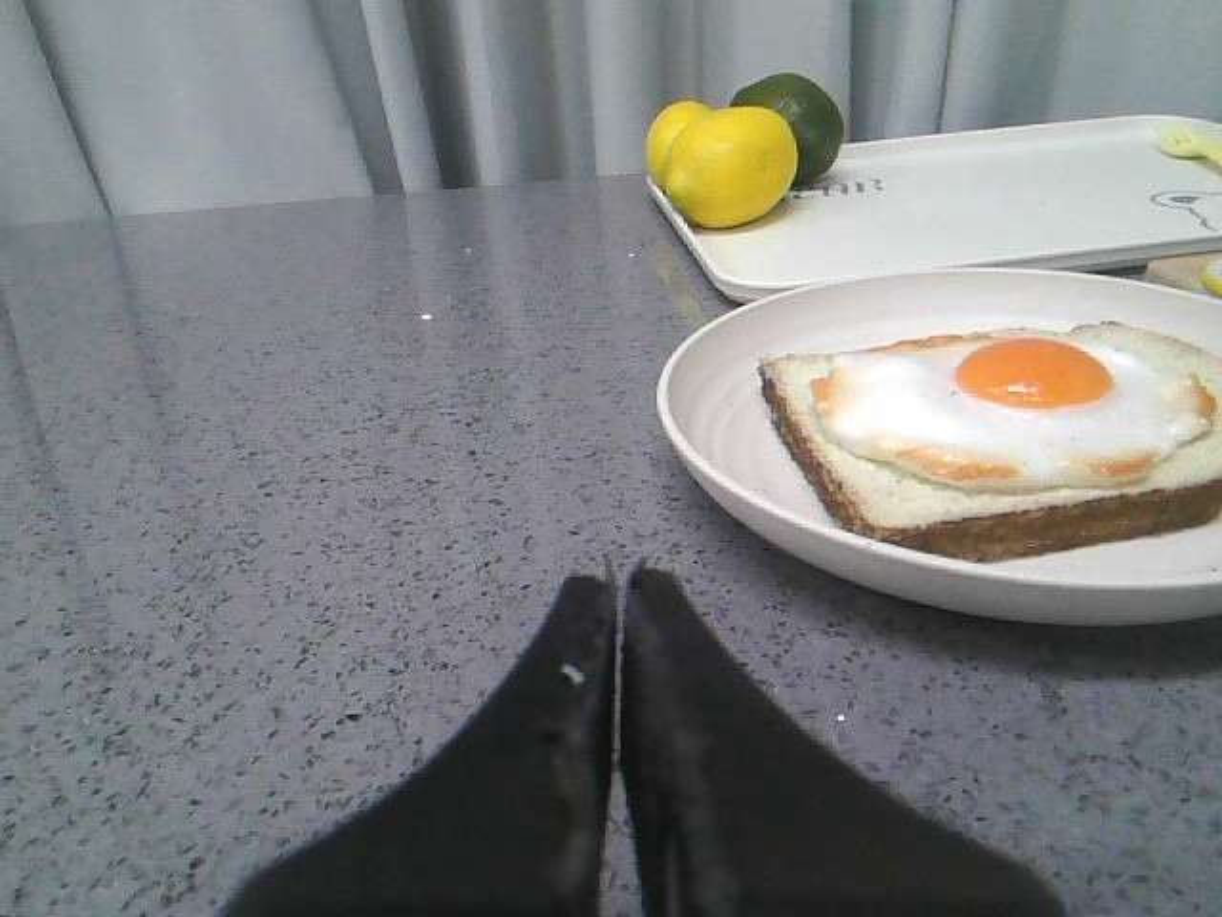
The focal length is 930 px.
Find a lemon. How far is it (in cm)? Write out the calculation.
Position in the image: (732, 163)
Endpoints: (665, 167), (795, 167)
Size in the image = 795 - 665 = 130 px
Physical size: about 7.3 cm
Depth = focal length * physical size / size in the image = 930 * 7.3 / 130 = 52.2 cm
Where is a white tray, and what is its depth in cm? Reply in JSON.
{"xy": [1083, 195], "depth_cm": 55.0}
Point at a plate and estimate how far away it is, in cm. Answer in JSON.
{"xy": [1041, 587], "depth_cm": 18.9}
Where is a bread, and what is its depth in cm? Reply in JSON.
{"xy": [881, 501], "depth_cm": 23.8}
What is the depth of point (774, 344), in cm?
34.4
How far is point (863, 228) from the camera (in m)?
0.514
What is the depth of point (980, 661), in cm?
21.0
